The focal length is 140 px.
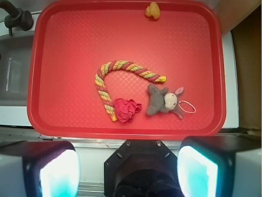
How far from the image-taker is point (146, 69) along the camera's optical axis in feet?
0.902

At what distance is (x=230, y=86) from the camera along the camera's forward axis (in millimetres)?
286

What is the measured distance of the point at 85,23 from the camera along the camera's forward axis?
0.981 ft

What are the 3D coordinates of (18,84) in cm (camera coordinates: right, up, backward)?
(-24.6, 3.6, -29.6)

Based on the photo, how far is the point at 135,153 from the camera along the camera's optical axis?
0.259m

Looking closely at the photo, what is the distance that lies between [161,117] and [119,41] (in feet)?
0.618

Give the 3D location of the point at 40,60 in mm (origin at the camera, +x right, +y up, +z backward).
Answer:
(-188, 88, -293)

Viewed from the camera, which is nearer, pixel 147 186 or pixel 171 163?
pixel 147 186

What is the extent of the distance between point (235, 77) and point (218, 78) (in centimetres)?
5.1

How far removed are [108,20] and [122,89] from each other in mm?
160

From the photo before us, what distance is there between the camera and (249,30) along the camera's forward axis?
9.49 inches

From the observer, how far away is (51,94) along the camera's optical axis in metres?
0.290

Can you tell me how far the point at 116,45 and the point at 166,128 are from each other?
0.681 feet

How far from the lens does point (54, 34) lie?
299 mm

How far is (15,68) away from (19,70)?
0.014 metres

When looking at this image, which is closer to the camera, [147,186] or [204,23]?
[147,186]

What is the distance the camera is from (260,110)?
0.769 feet

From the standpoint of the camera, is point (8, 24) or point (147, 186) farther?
point (8, 24)

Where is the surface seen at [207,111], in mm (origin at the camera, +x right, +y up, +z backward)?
(177, -24, -281)

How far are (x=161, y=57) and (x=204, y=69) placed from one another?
0.099 metres

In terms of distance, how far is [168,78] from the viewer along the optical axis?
285 millimetres
